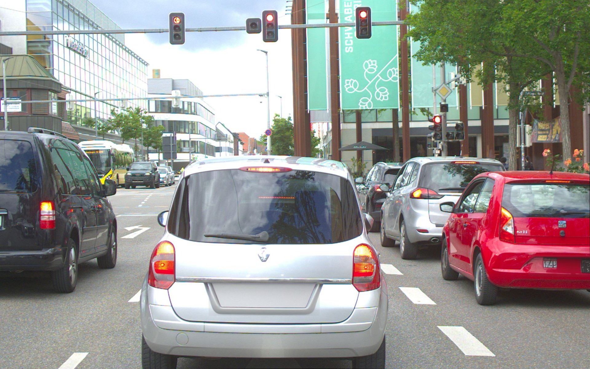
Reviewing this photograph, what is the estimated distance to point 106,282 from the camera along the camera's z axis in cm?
1335

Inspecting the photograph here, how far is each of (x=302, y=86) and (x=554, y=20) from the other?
57815 mm

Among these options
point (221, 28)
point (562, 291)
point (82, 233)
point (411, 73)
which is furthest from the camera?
point (411, 73)

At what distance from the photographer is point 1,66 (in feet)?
240

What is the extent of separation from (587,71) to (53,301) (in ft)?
61.2

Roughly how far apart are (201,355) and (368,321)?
109 cm

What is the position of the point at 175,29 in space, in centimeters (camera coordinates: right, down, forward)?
(-389, -497, 3476)

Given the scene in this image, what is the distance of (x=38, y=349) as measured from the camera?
8.65 m

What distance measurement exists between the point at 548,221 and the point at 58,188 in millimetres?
5152

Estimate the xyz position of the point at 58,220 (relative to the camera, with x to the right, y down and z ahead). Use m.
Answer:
(-2.47, 0.42, 11.10)

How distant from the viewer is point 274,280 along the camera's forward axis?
22.6 feet

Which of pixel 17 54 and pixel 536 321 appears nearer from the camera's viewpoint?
pixel 536 321

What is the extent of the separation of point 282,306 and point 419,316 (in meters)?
4.07

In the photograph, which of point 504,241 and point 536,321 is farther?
point 504,241

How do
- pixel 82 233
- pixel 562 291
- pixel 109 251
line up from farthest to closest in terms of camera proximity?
pixel 109 251 → pixel 82 233 → pixel 562 291

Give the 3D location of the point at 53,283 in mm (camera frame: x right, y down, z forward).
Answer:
(-2664, 1133, 11704)

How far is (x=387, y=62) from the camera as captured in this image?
2551 inches

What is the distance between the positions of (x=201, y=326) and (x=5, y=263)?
4.73 m

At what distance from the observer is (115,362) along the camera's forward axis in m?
8.03

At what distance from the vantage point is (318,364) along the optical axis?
6931mm

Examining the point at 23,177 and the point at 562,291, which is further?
the point at 23,177

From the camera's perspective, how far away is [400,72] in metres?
64.8

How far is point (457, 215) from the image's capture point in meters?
13.2
